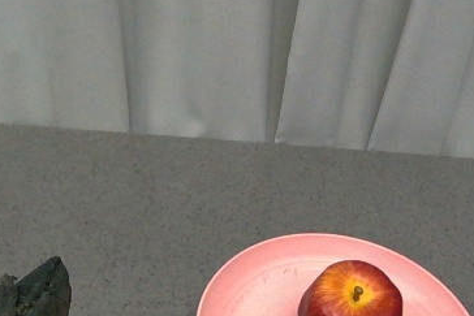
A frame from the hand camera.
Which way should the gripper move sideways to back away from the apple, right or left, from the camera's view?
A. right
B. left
B
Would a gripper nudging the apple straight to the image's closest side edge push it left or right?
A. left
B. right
B
